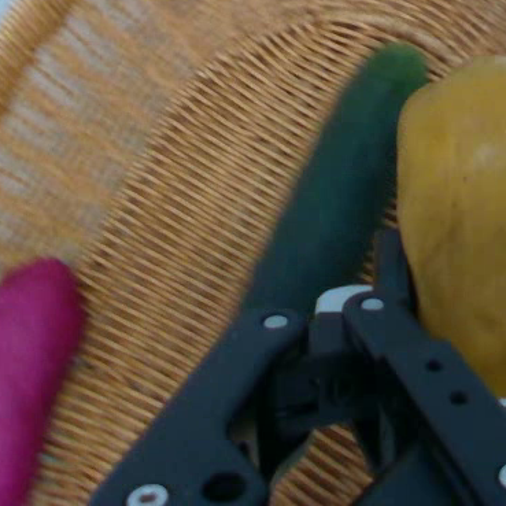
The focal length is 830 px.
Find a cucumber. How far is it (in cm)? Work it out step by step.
Position in the image: (346, 184)
Edges: (305, 167), (387, 206)
Size in pixels = √((387 - 305)² + (206 - 167)²) = 91 px
Real size ≈ 3.5 cm
Depth = focal length × real size / size in pixels = 830 × 3.5 / 91 = 31.9 cm
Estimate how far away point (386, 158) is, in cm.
32.1
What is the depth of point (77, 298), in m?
0.36
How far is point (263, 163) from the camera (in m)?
0.38
